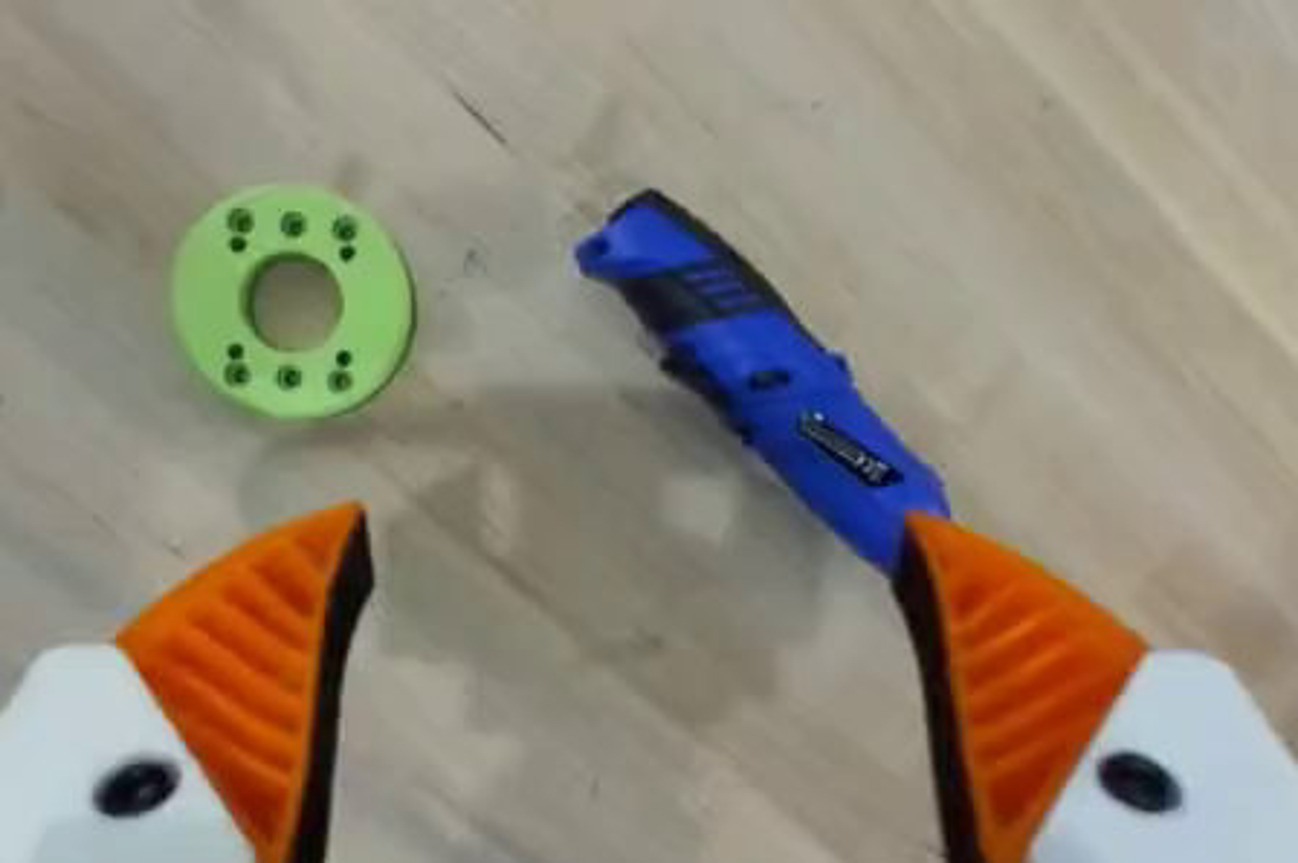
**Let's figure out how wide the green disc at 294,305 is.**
0.087 metres

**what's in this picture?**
A light green ring-shaped disc with small holes and a blue and black utility knife lie on a pale wood surface, with two orange-tipped white gripper fingers in the foreground.

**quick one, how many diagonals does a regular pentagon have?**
A regular pentagon has five diagonals.

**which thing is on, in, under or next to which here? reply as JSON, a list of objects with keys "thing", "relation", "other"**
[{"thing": "green disc", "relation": "on", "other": "wood surface"}, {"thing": "blue utility knife", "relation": "on", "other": "wood surface"}, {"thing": "green disc", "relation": "next to", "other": "blue utility knife"}]

